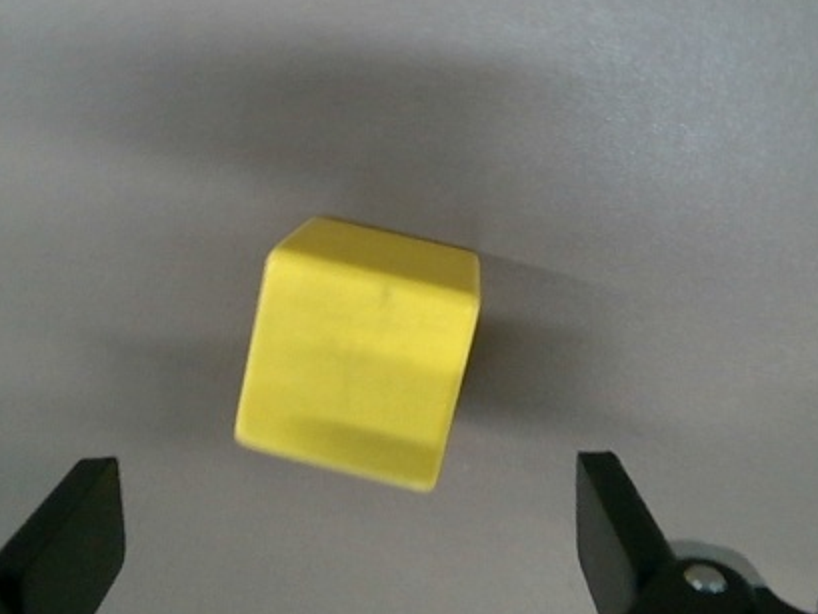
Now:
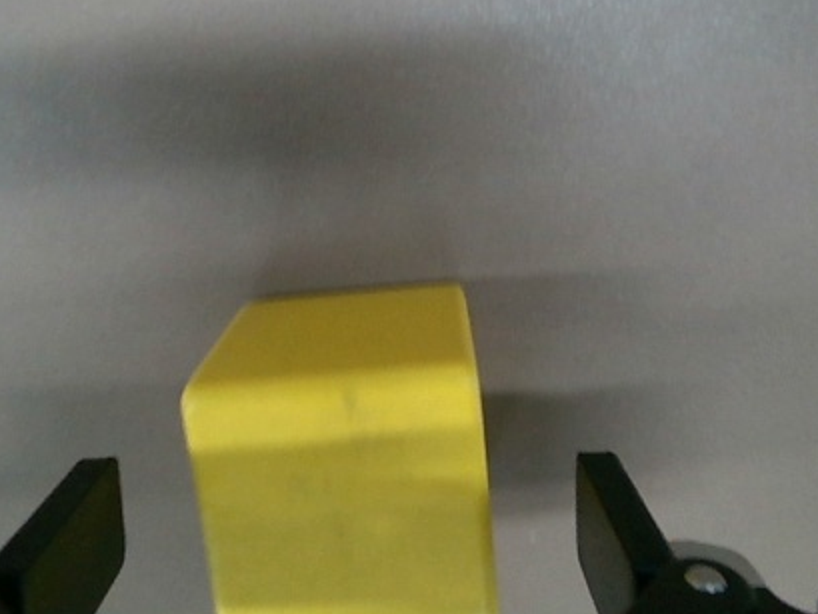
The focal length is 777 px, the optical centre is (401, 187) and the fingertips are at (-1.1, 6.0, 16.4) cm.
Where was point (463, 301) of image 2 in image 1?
[477, 263]
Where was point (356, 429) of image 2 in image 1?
[384, 312]
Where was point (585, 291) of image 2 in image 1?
[573, 287]
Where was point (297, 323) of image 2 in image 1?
[352, 238]
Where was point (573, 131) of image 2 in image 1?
[597, 168]
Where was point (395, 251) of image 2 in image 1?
[436, 214]
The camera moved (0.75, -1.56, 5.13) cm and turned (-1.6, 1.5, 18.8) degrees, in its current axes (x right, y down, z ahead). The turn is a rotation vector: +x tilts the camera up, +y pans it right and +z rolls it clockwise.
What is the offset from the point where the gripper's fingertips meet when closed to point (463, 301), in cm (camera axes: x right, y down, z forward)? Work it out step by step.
Same point in image 1: (477, 263)
Lens distortion: small
Corrected for the turn = (477, 263) rotated by (1.6, -1.5, -18.8) degrees = (474, 216)
Disparity in y = 216 - 301 = -85 px
Pixels from centre = 216 - 187 = 29 px
Depth = (focal length * move down - pixels from centre * move ahead) / disparity = (777 * (-1.56) - 29 * 5.13) / (-85) = (-1212.12 - 148.77) / (-85) = -1360.89 / (-85) = 16.0 cm
Right of the camera = (x - centre x) * depth / focal length = (463 - 401) * 16.0 / 777 = 1.3 cm
Down from the camera = (y - centre y) * depth / focal length = (301 - 187) * 16.0 / 777 = 2.3 cm
From the fingertips = (right, down, depth) - fingertips = (1.3, 2.3, 16.0) - (-1.1, 6.0, 16.4) = (2.4, -3.7, -0.4) cm
Between the fingers? no
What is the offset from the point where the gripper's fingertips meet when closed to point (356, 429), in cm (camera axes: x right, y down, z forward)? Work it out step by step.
Same point in image 1: (384, 312)
Lens distortion: small
Corrected for the turn = (384, 312) rotated by (1.6, -1.5, -18.8) degrees = (402, 292)
Disparity in y = 292 - 429 = -137 px
Pixels from centre = 292 - 187 = 105 px
Depth = (focal length * move down - pixels from centre * move ahead) / disparity = (777 * (-1.56) - 105 * 5.13) / (-137) = (-1212.12 - 538.65) / (-137) = -1750.77 / (-137) = 12.8 cm
Right of the camera = (x - centre x) * depth / focal length = (356 - 401) * 12.8 / 777 = -0.7 cm
Down from the camera = (y - centre y) * depth / focal length = (429 - 187) * 12.8 / 777 = 4.0 cm
From the fingertips = (right, down, depth) - fingertips = (-0.7, 4.0, 12.8) - (-1.1, 6.0, 16.4) = (0.4, -2.0, -3.6) cm
Between the fingers? no
